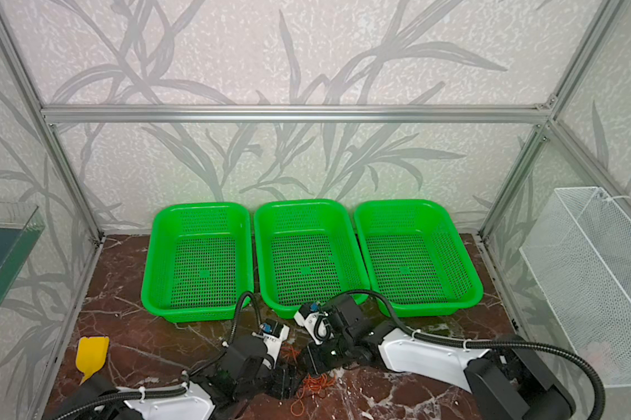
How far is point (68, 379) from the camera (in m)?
0.941
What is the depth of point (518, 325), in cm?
106.3
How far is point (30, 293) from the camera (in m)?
0.964
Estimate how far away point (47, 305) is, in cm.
103.3
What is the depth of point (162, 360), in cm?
97.2
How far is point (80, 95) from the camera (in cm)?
94.6
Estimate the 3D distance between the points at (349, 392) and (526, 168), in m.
0.743
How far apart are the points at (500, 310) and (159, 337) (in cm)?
87.8
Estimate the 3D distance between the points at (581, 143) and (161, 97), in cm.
94.7
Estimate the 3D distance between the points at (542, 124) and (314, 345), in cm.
76.9
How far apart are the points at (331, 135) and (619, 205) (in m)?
0.612
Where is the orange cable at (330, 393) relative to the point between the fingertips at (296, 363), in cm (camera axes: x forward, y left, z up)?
0.7, -7.8, -6.9
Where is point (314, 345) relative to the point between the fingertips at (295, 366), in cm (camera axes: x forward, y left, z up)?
-5.5, -3.7, 5.7
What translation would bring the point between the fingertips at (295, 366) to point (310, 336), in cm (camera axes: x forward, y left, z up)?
-4.3, -2.9, 7.2
